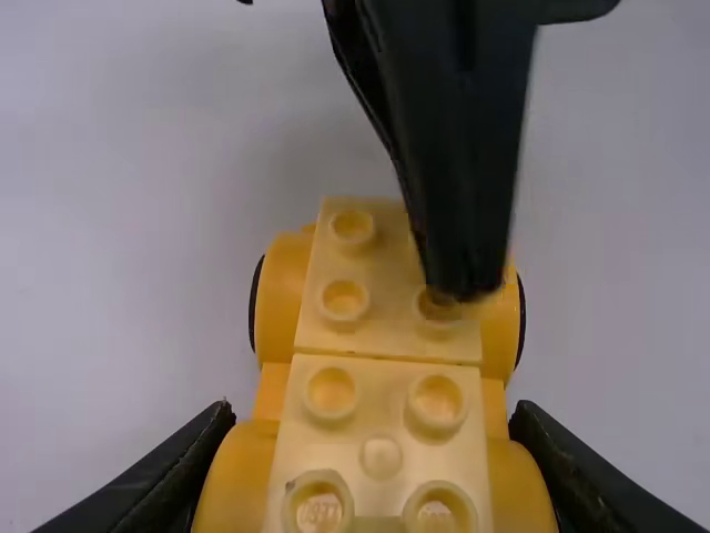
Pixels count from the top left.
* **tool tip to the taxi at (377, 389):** 3 centimetres
